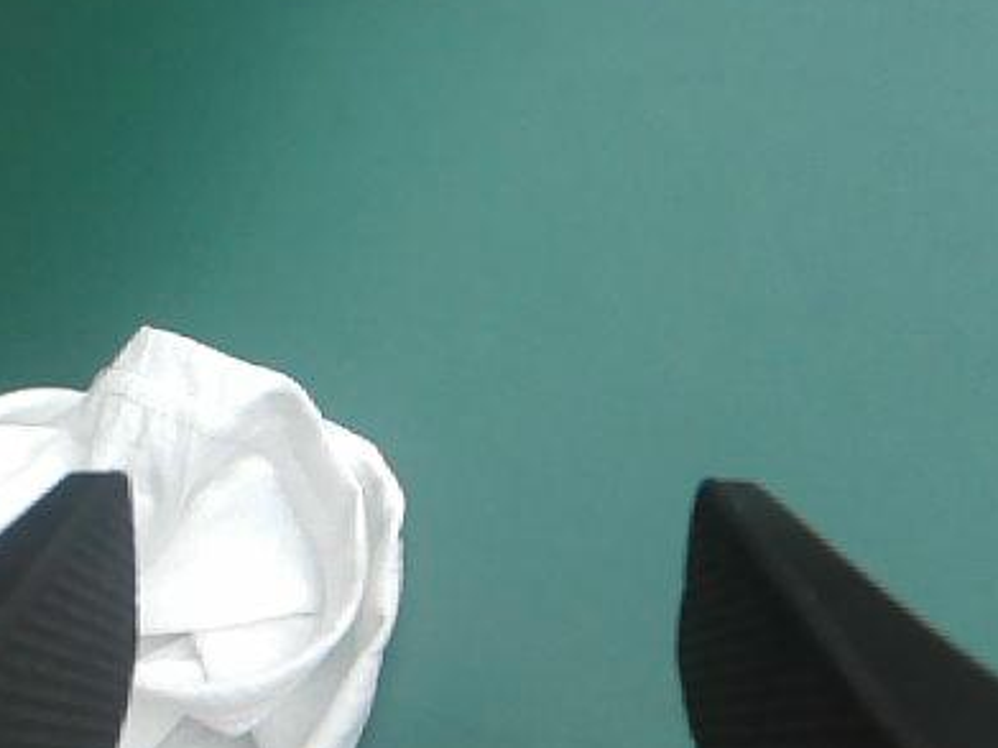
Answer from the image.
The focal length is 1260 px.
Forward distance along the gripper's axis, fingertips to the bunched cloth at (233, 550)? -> about 0.151 m
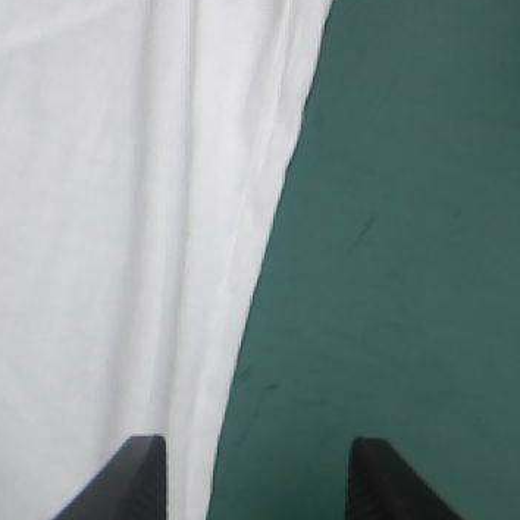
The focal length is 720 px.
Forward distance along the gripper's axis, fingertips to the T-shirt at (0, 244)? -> about 0.204 m
